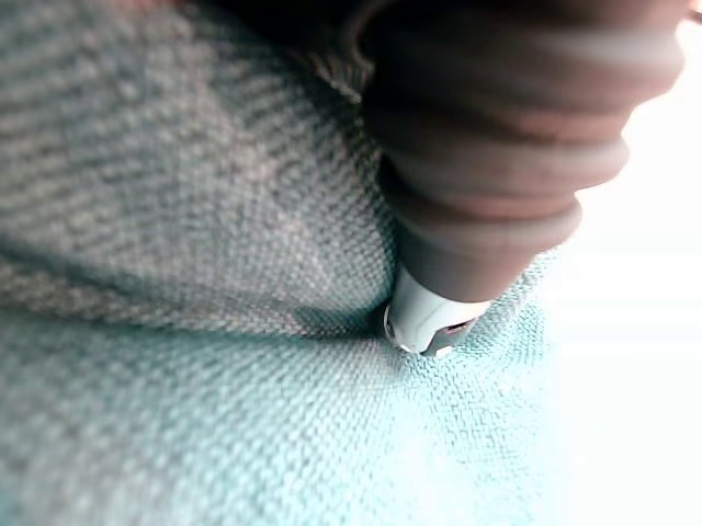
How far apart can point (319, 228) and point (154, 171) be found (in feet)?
0.111

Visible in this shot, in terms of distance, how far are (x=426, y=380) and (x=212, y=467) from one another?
6.0 cm

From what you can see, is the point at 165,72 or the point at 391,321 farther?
the point at 391,321

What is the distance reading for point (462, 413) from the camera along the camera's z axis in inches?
3.92

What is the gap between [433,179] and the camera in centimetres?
6.7

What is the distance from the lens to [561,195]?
6.9 centimetres

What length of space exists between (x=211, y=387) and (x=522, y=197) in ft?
0.238

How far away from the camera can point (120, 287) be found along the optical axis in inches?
2.40

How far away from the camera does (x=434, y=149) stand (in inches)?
2.47

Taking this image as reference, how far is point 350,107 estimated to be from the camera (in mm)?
76

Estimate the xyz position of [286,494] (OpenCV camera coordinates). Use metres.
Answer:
(-0.014, 0.043, 0.064)

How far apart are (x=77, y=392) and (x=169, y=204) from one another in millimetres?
33

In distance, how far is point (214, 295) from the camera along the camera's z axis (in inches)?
2.81

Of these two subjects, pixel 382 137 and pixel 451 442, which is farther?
pixel 451 442

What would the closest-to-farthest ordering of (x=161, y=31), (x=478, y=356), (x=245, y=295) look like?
(x=161, y=31) < (x=245, y=295) < (x=478, y=356)

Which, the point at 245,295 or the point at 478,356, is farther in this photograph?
the point at 478,356

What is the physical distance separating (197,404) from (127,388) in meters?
0.012

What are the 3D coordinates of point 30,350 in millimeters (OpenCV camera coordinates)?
(-50, 12, 51)

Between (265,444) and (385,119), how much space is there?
6.9 centimetres

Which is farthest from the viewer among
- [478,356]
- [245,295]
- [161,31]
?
[478,356]

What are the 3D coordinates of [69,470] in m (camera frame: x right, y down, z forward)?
(-0.040, 0.027, 0.045)

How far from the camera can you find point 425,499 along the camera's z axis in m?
0.091

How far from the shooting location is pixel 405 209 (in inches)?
3.00
